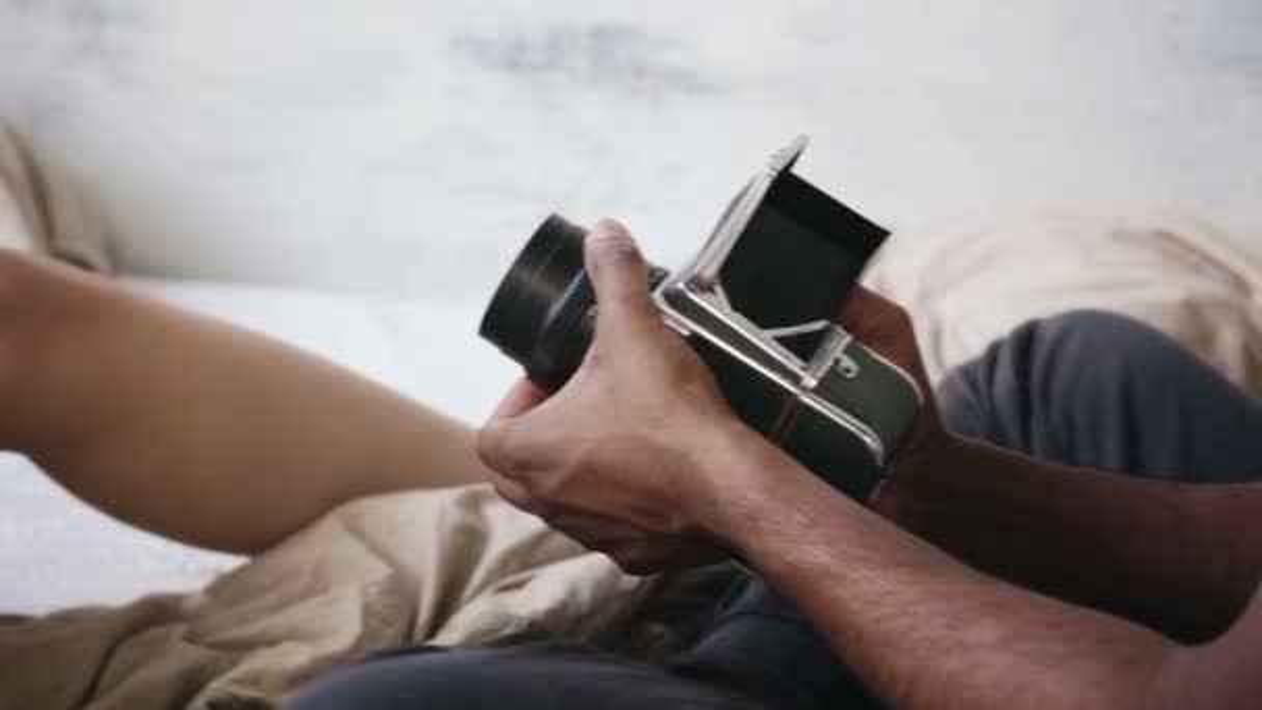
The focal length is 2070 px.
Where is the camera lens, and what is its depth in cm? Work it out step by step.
Position in the image: (546, 306)
Edges: (530, 378), (567, 221)
Apparent size = √((567 - 530)² + (378 - 221)²) = 161 px
Actual size ≈ 7.0 cm
Distance from the camera = focal length × actual size / apparent size = 2070 × 7.0 / 161 = 90.0 cm
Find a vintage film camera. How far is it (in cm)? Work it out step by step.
Position in the image: (742, 324)
Edges: (513, 262), (912, 378)
Apparent size = √((912 - 513)² + (378 - 262)²) = 416 px
Actual size ≈ 17.6 cm
Distance from the camera = focal length × actual size / apparent size = 2070 × 17.6 / 416 = 87.6 cm
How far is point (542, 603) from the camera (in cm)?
104.6
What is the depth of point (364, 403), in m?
1.15
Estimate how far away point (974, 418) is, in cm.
117.2
